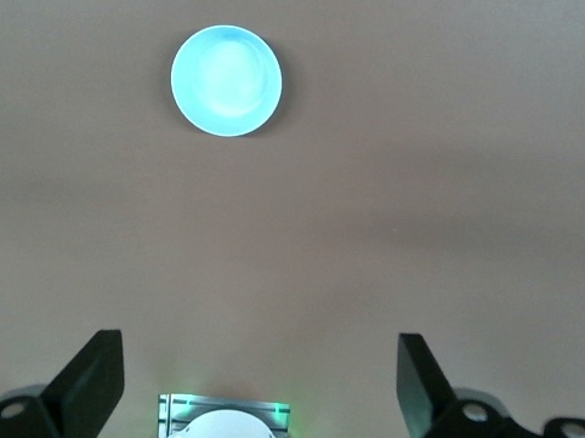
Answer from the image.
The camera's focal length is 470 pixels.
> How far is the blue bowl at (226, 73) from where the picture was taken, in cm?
54.8 centimetres
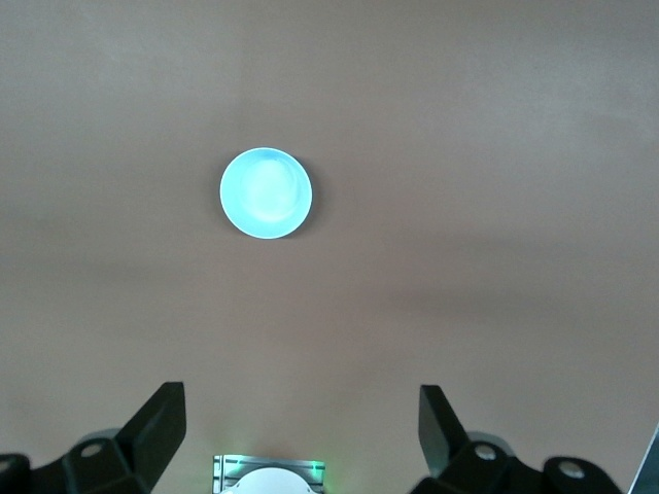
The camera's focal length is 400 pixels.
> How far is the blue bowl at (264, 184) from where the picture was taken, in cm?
56.0 centimetres
